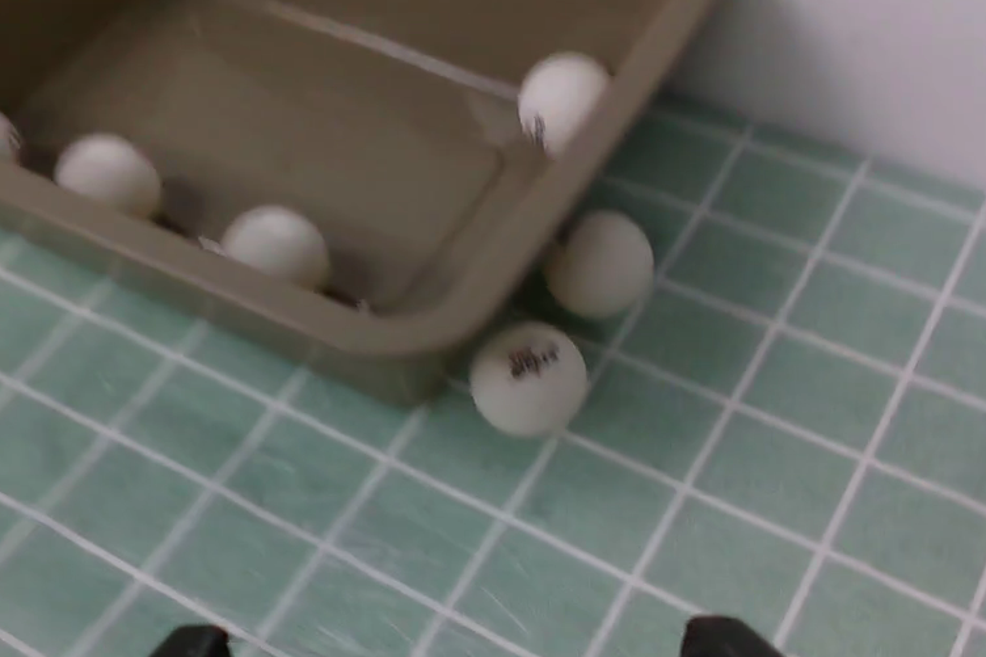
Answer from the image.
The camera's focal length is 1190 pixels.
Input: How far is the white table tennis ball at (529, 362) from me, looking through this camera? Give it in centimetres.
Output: Looks like 29.8 cm.
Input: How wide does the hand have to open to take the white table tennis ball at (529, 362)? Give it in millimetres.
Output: Probably around 30 mm.
